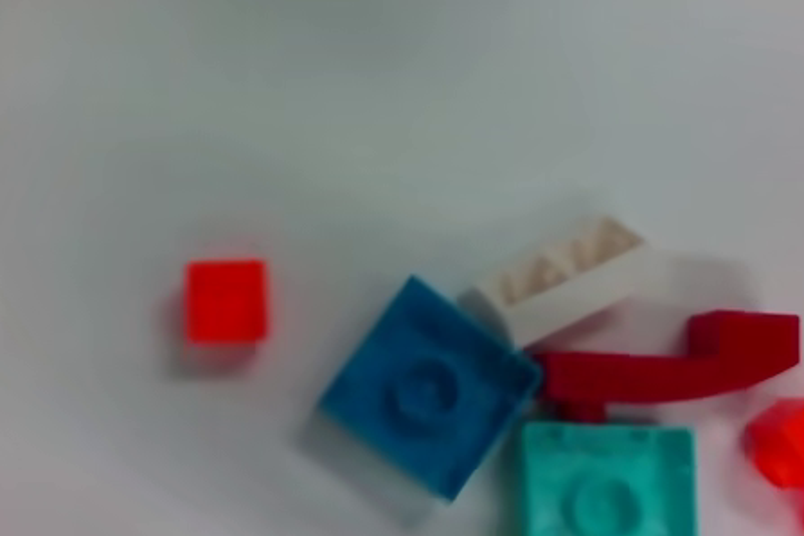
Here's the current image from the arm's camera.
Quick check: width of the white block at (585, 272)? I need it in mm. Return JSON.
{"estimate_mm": 17}

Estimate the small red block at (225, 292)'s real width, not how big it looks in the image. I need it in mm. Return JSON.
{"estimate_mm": 16}

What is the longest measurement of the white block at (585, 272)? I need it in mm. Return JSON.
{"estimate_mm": 31}

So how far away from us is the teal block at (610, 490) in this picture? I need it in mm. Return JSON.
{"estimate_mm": 209}

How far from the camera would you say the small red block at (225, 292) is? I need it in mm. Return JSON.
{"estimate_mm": 211}

